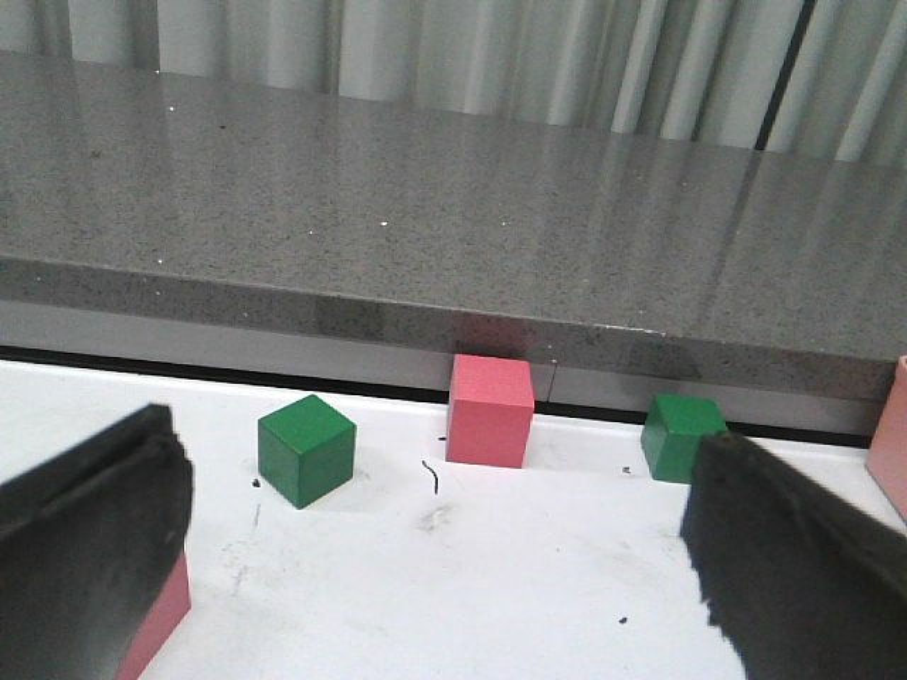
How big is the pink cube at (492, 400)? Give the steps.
Actual span ≈ 8.0 cm
Opposite edges: (486, 463), (496, 359)
Span in pixels = sqrt((496 - 486)^2 + (463 - 359)^2) = 104 px
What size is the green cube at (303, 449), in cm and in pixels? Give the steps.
Actual span ≈ 7.4 cm
Opposite edges: (261, 475), (351, 422)
Span in pixels = sqrt((351 - 261)^2 + (475 - 422)^2) = 104 px
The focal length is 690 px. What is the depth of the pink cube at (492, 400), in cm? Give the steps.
Depth = focal length * actual span / span in pixels = 690 * 8.0 / 104 = 53.1 cm
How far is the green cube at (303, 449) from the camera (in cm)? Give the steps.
Depth = focal length * actual span / span in pixels = 690 * 7.4 / 104 = 49.1 cm
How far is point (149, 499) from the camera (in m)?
0.086
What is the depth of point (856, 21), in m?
1.065
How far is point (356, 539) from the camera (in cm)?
45.5
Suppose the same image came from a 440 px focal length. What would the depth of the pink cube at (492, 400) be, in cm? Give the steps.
Depth = focal length * actual span / span in pixels = 440 * 8.0 / 104 = 33.8 cm
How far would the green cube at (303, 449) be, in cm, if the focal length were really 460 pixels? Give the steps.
Depth = focal length * actual span / span in pixels = 460 * 7.4 / 104 = 32.7 cm
